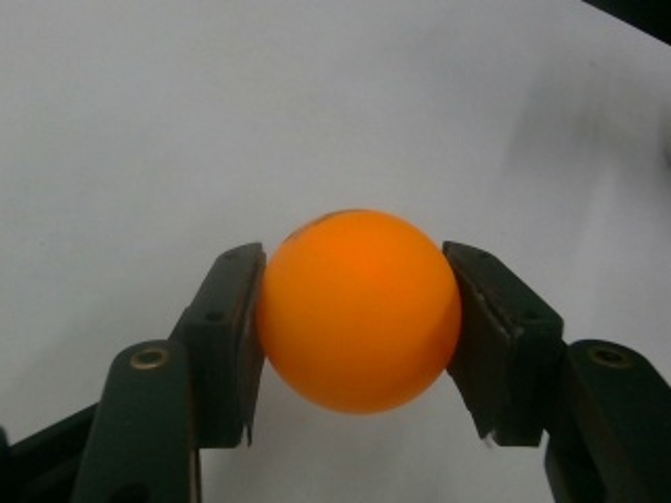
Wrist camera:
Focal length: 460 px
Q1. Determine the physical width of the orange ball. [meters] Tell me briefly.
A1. Maybe 0.034m.

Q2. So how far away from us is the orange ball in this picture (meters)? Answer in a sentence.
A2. The depth is 0.069m.

